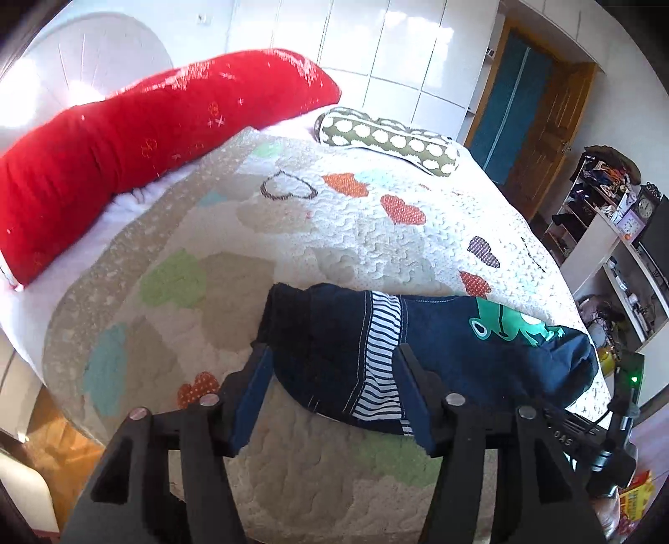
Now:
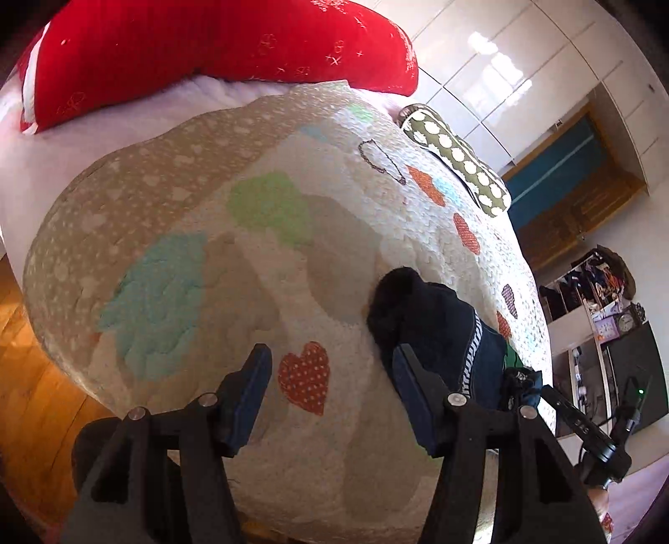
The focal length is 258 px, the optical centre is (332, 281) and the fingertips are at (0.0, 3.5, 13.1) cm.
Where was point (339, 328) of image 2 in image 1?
[228, 357]
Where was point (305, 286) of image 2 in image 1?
[199, 334]
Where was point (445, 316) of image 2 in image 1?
[310, 315]
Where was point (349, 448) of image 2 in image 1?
[248, 456]
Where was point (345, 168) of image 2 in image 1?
[239, 216]
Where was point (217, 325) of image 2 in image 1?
[136, 378]
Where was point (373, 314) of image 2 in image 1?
[258, 336]
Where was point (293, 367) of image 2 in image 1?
[188, 393]
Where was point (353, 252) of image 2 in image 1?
[245, 289]
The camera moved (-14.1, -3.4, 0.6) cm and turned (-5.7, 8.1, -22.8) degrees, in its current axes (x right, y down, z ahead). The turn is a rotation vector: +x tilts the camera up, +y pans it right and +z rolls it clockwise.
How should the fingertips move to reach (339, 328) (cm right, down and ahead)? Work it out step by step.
Same point in image 1: (228, 357)
Lens distortion: too large to triangulate
Depth by eye ≈ 19.1 cm
Right of the camera = (x - centre x) * depth / focal length = (339 - 332) * 19.1 / 258 = 0.5 cm
Down from the camera = (y - centre y) * depth / focal length = (328 - 281) * 19.1 / 258 = 3.5 cm
Offset = (right, down, depth) - fingertips = (0.5, 3.5, 19.1) - (0.0, 3.5, 13.1) = (0.5, 0.0, 6.0) cm
Between the fingers? no
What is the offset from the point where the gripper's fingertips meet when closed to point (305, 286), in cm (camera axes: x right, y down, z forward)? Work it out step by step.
Same point in image 1: (199, 334)
Lens distortion: too large to triangulate
Depth by eye ≈ 19.1 cm
Right of the camera = (x - centre x) * depth / focal length = (305 - 332) * 19.1 / 258 = -2.0 cm
Down from the camera = (y - centre y) * depth / focal length = (286 - 281) * 19.1 / 258 = 0.4 cm
Offset = (right, down, depth) - fingertips = (-2.0, 0.4, 19.1) - (0.0, 3.5, 13.1) = (-2.0, -3.1, 6.0) cm
Between the fingers? no
